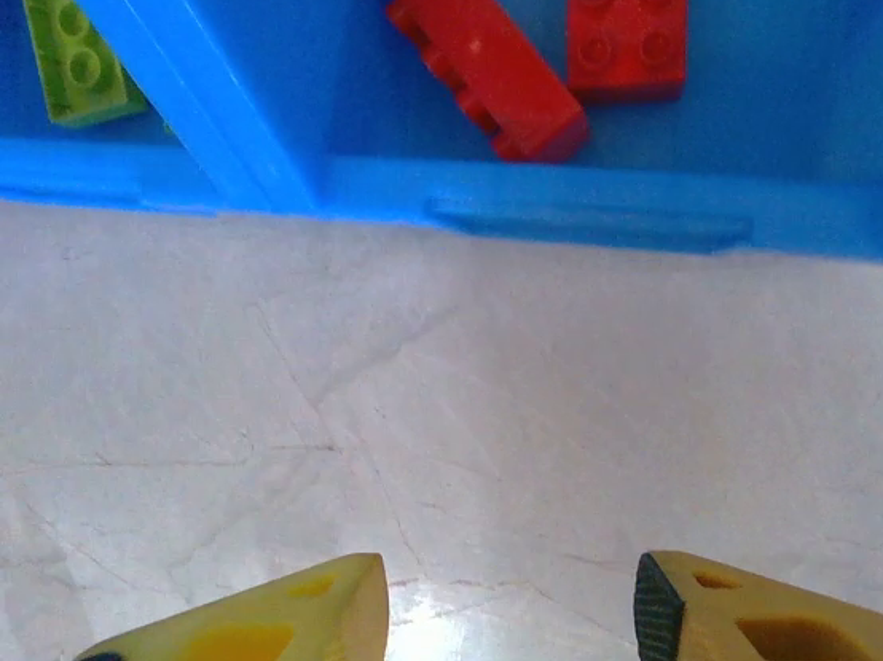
Would a coin placed midway between the red lego at (x=472, y=46) and the lime-green brick at (x=86, y=85) be on the right of the lime-green brick at (x=86, y=85) in the photo?
Yes
To push the lime-green brick at (x=86, y=85) aside, should the gripper travel along the left or right part of the frame?
Left
